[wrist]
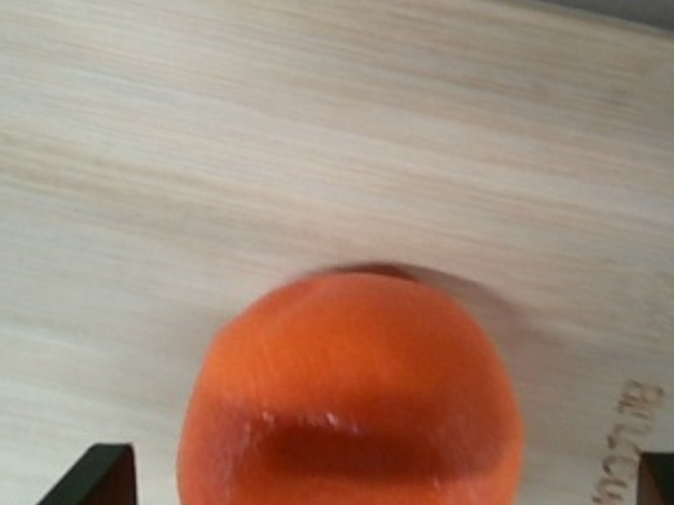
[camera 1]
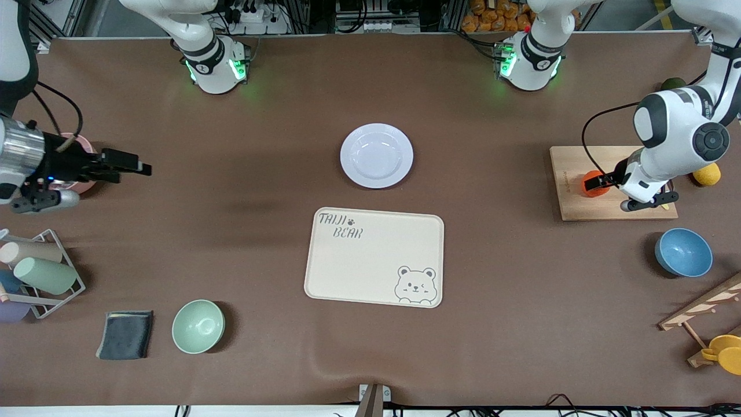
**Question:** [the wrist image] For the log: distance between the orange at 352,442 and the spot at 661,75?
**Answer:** 103 mm

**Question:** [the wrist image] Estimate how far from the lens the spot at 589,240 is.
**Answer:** 198 mm

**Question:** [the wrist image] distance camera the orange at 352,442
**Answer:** 168 mm

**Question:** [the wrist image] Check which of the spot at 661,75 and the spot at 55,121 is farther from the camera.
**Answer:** the spot at 55,121

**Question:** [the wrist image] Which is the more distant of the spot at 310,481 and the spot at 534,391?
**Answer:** the spot at 534,391

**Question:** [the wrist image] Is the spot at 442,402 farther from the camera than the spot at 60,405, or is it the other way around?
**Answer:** the spot at 60,405

